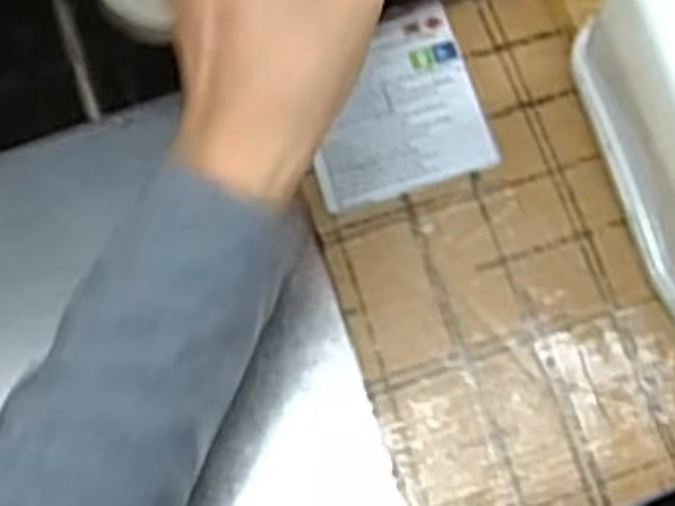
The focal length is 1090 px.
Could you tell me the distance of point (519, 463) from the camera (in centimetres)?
42.3

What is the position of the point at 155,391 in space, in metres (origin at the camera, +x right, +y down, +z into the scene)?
(-0.054, 0.042, 0.348)

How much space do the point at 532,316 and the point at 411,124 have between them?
9.9cm

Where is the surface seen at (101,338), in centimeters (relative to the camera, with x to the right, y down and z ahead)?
(-7.1, 2.5, 35.0)

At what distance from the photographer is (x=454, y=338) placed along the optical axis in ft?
1.436

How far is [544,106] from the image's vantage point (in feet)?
1.521

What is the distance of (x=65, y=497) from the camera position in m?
0.346

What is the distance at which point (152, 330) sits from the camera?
34.6 centimetres

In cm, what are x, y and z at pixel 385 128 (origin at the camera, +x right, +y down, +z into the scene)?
(2.1, -5.4, 46.7)

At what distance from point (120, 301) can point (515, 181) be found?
183 mm

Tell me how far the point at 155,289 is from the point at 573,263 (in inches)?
7.13

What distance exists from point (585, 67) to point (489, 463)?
164mm

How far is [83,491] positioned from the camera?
34.6cm

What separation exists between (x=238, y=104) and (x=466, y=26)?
0.170 metres

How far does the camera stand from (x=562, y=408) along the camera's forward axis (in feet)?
1.402

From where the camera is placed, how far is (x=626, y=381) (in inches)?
16.95

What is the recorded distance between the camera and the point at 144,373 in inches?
13.68

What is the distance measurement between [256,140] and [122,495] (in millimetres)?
116
